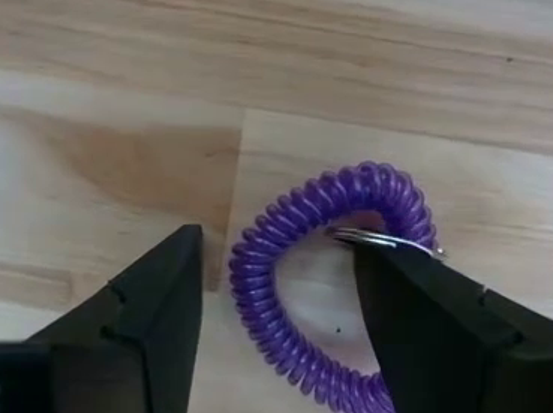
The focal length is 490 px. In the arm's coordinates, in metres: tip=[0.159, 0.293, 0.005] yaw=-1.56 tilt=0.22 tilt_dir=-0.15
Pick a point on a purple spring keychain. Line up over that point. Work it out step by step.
Purple spring keychain: at (319, 282)
Where the gripper would land: (285, 246)
Gap right in the image ≈ 0.009 m
Gap up in the image ≈ -0.010 m
Image right, in the arm's axes = (cos(yaw), sin(yaw)) = (cos(-1.56), sin(-1.56)) = (0.011, -1.000)
Image up, in the arm's axes = (-sin(yaw), cos(yaw)) = (1.000, 0.011)
Move = gap right · image right + gap up · image up = 0.009 · (0.011, -1.000) + (-0.010) · (1.000, 0.011) = (-0.010, -0.009) m
New position = tip + move = (0.159, 0.293) + (-0.010, -0.009) = (0.149, 0.284) m
Distance to move = √((-0.010)² + (-0.009)²) = 0.013 m
Already lined up (within 0.02 m)? 0.013 < 0.02, so yes
